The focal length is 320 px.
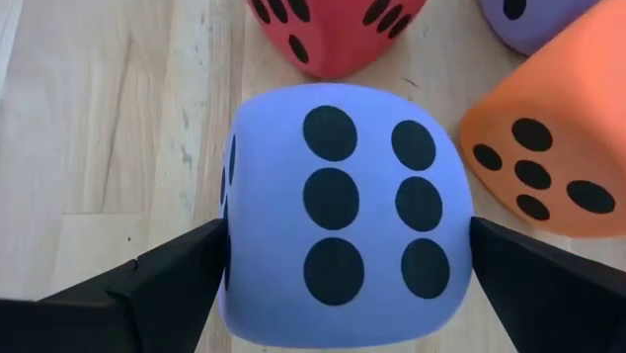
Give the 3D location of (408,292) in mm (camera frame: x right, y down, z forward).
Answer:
(27, 33, 91)

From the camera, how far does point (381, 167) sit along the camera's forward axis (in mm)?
97

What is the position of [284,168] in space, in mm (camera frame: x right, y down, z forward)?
(-8, -2, 91)

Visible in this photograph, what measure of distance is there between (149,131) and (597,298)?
0.523 feet

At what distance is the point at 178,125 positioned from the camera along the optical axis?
14.4 centimetres

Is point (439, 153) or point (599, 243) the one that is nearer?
point (439, 153)

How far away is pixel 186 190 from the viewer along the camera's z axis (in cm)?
14.0

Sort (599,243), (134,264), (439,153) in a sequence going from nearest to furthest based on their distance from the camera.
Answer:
(134,264), (439,153), (599,243)

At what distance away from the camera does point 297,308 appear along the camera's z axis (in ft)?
0.279

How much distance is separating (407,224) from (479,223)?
0.024 metres

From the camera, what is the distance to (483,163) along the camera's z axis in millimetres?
133

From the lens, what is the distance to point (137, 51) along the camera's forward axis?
150 millimetres

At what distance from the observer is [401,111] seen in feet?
0.340

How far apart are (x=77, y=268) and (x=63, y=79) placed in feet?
0.283

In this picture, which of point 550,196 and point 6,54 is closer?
point 550,196

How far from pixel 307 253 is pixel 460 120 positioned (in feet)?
0.329

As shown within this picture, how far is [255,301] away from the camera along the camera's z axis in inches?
3.36

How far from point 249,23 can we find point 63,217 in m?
0.120

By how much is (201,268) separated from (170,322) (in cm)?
1.7

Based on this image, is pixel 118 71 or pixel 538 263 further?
pixel 118 71

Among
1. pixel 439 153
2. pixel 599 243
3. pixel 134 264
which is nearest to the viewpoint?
pixel 134 264

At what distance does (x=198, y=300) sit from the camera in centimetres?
8.6

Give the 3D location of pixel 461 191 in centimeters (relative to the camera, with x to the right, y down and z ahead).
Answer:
(4.8, 0.5, 10.3)
